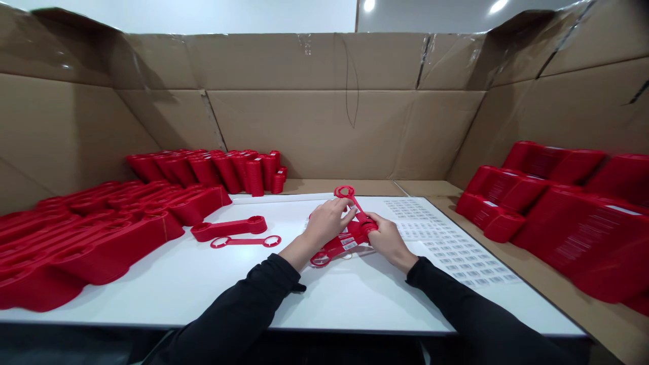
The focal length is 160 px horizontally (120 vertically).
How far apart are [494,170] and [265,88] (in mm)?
796

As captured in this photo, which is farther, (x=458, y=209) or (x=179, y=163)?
(x=179, y=163)

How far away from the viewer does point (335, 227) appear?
0.979ft

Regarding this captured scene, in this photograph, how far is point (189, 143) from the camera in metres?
0.683

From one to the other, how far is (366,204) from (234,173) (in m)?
0.474

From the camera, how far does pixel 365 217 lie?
13.33 inches

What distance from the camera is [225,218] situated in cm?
45.3

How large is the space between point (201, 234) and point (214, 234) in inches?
1.01

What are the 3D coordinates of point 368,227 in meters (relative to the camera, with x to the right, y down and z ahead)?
(0.073, 0.120, 0.313)

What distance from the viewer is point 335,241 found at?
1.050 ft

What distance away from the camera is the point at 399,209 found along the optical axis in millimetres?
502

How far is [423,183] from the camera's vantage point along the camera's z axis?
113.7 cm

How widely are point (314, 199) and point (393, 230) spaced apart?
1.062 feet

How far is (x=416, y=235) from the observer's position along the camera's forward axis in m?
0.381

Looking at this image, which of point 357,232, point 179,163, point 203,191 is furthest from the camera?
point 179,163

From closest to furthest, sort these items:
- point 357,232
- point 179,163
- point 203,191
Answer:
point 357,232 < point 203,191 < point 179,163

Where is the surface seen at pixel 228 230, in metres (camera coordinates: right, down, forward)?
(-0.231, 0.150, 0.371)

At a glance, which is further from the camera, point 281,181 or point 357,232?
point 281,181

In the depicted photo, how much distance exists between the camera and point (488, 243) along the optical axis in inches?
14.33

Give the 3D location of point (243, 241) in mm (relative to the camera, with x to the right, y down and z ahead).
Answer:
(-197, 184, 371)

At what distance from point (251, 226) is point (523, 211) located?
606 mm

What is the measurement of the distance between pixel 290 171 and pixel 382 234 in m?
0.545
